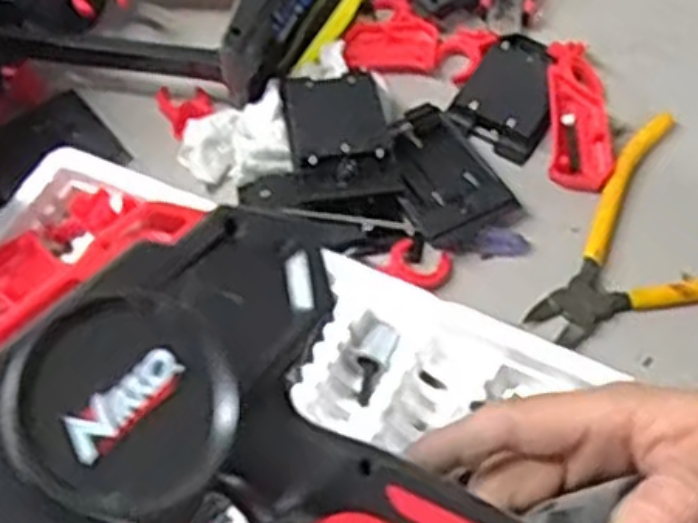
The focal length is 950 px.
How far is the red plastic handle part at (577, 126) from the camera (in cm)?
52.2
